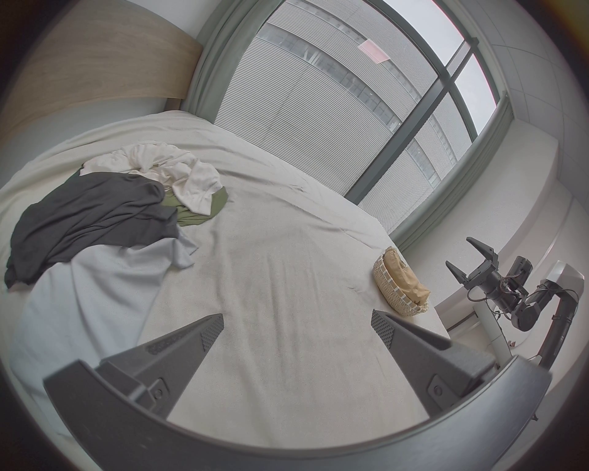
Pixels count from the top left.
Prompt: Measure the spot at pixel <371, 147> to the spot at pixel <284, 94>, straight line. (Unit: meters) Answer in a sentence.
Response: The estimated distance from the spot at pixel <284, 94> to the spot at pixel <371, 147> is 0.844 m.

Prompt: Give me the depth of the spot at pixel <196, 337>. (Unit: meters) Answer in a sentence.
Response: The range from the camera to the spot at pixel <196, 337> is 0.061 m.

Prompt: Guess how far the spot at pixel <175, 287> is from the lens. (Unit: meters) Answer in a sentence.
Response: Seen from the camera, the spot at pixel <175, 287> lies at a depth of 0.193 m.

